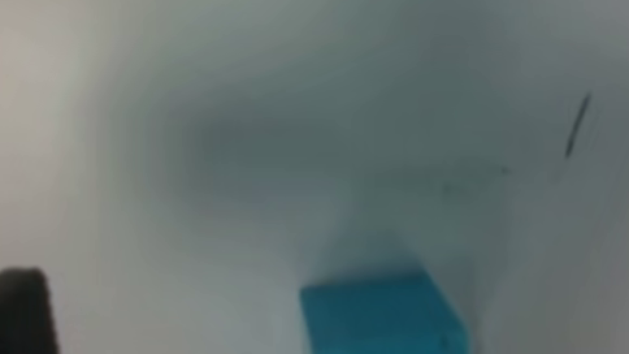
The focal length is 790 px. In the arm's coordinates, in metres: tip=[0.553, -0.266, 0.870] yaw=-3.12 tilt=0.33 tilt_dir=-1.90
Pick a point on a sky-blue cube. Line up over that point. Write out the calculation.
Sky-blue cube: pixel (389, 341)
Spot straight below the gripper: (289, 171)
Gap right in the image ~ 0.021 m
Gap up in the image ~ -0.037 m
Image right, in the arm's axes = (cos(yaw), sin(yaw)) = (cos(-3.12), sin(-3.12)) = (-1.000, -0.022)
Image up, in the arm's axes = (-sin(yaw), cos(yaw)) = (0.022, -1.000)
Move = gap right * image right + gap up * image up = 0.021 * (-1.000, -0.022) + (-0.037) * (0.022, -1.000) = (-0.022, 0.037) m
Goal = tip + move = (0.553, -0.266) + (-0.022, 0.037) = (0.531, -0.229) m
Length of the move = sqrt((-0.022)**2 + 0.037**2) = 0.043 m
Already lined up (within 0.02 m)? 0.043 >= 0.02, so no
